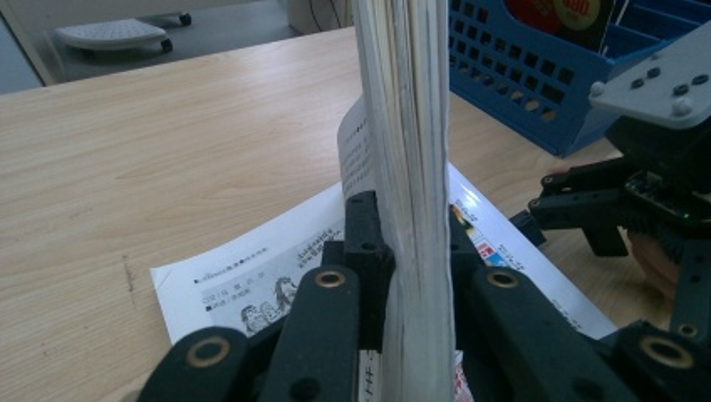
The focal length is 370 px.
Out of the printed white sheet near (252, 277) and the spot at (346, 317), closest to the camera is the spot at (346, 317).
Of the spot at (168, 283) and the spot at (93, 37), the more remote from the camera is the spot at (93, 37).
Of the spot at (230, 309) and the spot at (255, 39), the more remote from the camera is the spot at (255, 39).
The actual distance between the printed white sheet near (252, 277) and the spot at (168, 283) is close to 0.047 metres.
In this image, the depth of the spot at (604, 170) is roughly 0.201 metres.
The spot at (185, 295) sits 0.200 metres from the camera.
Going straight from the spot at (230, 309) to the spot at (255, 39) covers 1.860 metres.
